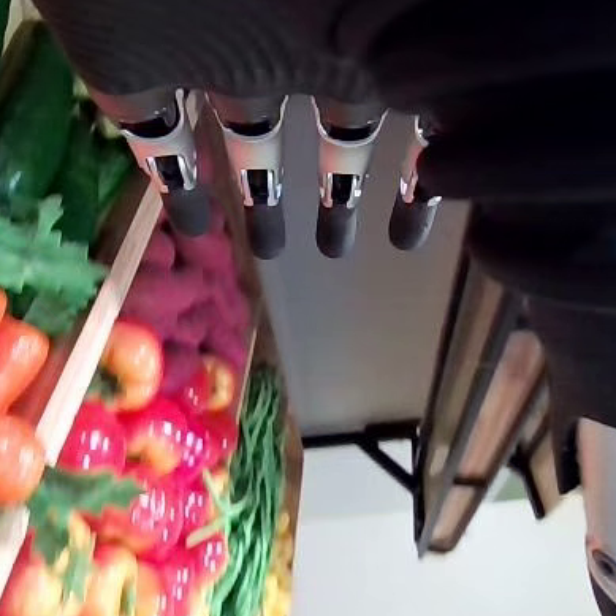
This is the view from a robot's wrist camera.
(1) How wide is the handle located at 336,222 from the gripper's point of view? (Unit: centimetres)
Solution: Around 1.5 cm
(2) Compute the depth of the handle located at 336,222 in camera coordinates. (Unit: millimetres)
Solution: Around 180 mm
